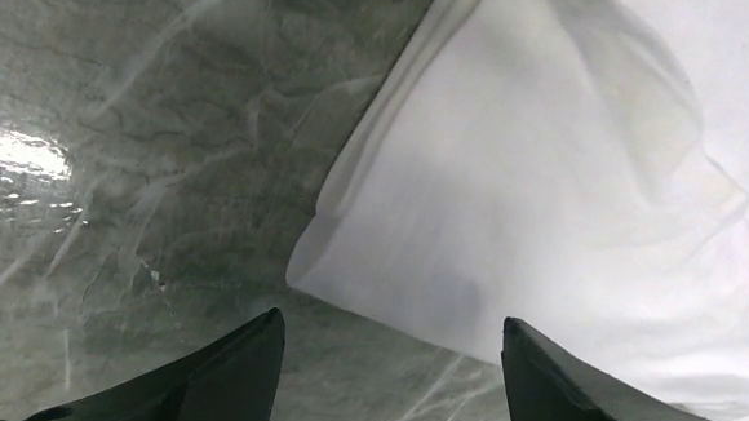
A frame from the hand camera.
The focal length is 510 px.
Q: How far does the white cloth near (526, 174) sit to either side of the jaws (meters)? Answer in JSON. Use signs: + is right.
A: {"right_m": 0.044}
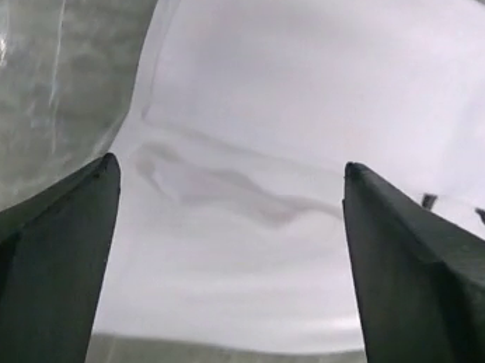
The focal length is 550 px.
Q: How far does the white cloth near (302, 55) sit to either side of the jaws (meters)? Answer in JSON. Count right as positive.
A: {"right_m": 0.031}
